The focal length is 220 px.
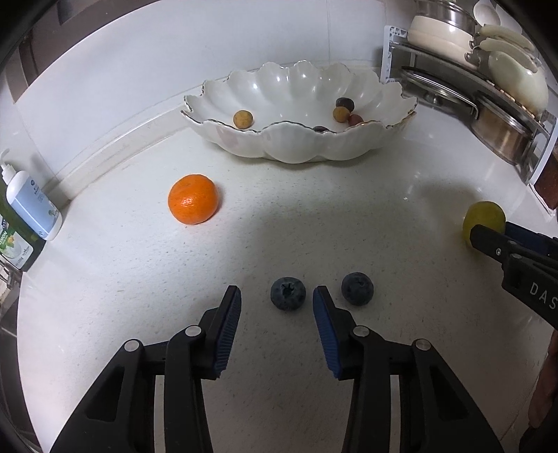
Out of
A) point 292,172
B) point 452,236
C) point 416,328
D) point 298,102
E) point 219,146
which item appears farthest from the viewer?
point 298,102

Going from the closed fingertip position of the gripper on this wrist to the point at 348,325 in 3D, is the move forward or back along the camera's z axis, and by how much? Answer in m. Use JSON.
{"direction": "back", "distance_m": 0.050}

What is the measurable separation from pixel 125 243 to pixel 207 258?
104mm

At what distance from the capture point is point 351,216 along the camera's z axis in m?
0.171

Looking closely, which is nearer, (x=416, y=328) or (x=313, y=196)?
(x=416, y=328)

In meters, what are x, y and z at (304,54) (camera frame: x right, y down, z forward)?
(0.055, -0.352, 0.301)

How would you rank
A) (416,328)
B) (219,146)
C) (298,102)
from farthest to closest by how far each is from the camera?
1. (298,102)
2. (219,146)
3. (416,328)

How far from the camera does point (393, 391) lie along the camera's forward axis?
9.4 centimetres

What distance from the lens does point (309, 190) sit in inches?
7.58

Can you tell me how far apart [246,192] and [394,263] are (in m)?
0.144

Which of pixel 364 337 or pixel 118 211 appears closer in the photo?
pixel 364 337

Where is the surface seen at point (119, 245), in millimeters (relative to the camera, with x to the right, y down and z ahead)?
(-164, 9, 181)

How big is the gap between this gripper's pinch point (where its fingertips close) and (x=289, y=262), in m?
0.030

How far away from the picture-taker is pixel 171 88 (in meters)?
0.254

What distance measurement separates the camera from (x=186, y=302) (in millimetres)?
143

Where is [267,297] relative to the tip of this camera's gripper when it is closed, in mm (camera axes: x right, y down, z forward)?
(-6, 6, 11)

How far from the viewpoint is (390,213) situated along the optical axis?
0.169 meters

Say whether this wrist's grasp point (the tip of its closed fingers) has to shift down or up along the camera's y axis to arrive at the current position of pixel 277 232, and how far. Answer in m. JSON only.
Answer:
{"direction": "up", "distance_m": 0.038}

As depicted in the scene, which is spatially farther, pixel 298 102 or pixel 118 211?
pixel 298 102

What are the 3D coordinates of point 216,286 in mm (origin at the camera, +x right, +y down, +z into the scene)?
(-44, 36, 149)

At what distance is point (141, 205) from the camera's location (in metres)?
0.211

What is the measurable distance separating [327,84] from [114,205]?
1.204 feet

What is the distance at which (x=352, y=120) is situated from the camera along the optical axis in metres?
0.229

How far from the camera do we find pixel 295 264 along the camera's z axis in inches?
6.01

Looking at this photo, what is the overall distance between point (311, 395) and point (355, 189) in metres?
0.173

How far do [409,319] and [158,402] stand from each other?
7.32 inches

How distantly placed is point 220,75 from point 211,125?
0.224 meters
